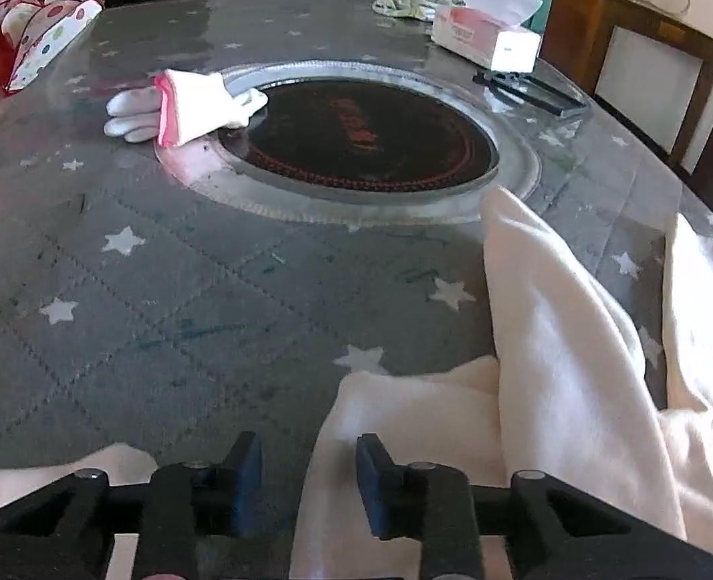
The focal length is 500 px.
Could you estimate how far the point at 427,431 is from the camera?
0.581 feet

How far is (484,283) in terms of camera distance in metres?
0.270

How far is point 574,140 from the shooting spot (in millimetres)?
447

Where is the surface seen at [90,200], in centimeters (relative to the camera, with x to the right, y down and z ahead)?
(-17.2, -6.1, 28.8)

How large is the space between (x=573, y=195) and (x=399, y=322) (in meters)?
0.216

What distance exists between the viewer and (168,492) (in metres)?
0.081

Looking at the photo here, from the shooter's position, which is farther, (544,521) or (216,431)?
(216,431)

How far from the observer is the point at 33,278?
0.232 m

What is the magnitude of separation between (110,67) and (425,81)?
14.07 inches

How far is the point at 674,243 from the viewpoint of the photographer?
312mm

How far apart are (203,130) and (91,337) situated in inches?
7.94

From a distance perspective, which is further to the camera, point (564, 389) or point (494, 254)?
point (494, 254)

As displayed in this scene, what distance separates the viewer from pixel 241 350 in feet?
0.707

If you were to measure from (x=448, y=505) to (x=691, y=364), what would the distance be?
0.746ft

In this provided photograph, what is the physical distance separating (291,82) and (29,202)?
28.3 cm

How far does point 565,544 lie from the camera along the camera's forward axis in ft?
0.219

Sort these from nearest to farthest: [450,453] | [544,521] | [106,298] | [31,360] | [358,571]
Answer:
1. [544,521]
2. [358,571]
3. [450,453]
4. [31,360]
5. [106,298]

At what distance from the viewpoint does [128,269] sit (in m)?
0.245

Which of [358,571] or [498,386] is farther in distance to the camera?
[498,386]

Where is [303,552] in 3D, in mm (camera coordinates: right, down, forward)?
(-16, 85, 144)

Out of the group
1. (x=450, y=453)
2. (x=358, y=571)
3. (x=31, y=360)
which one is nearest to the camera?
(x=358, y=571)

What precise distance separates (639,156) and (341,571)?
0.506m

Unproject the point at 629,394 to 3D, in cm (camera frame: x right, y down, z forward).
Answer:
(11.6, 4.1, 18.2)
